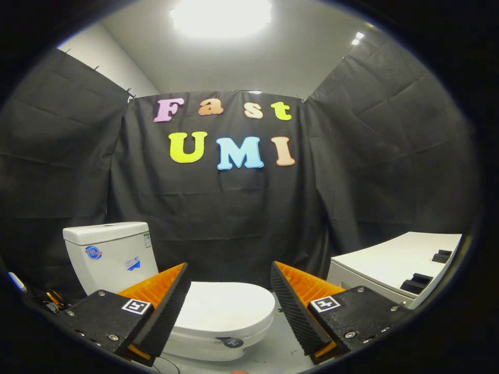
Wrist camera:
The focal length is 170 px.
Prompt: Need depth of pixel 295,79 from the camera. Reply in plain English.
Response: About 2.48 meters.

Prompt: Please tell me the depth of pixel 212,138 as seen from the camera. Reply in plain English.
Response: Around 1.37 meters.

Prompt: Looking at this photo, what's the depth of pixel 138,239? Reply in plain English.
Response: Approximately 0.48 meters.

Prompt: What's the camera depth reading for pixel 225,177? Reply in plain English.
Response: 1.27 meters, roughly.

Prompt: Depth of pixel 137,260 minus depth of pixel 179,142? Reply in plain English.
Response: -0.87 meters, approximately.

